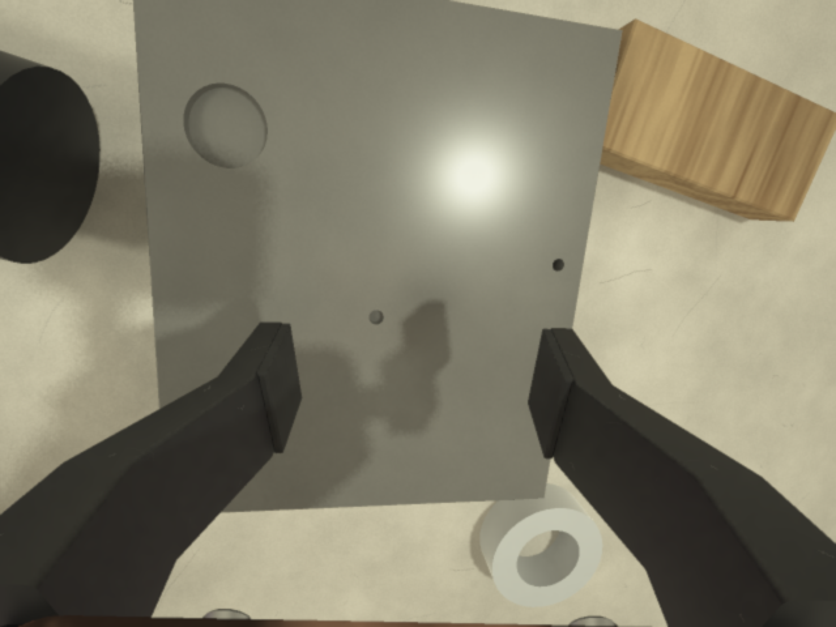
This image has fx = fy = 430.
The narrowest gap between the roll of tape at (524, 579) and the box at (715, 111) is 15.0 centimetres.
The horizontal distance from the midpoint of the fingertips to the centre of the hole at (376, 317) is 0.6 centimetres.
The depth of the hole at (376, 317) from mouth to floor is 0.3 centimetres.
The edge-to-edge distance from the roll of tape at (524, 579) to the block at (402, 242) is 2.1 centimetres.
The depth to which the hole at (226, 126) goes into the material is 0.5 centimetres.
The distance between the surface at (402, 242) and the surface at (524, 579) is 17.6 centimetres.
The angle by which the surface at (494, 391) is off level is 0 deg.
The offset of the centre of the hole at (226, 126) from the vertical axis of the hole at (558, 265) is 11.4 centimetres.
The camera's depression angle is 73 deg.
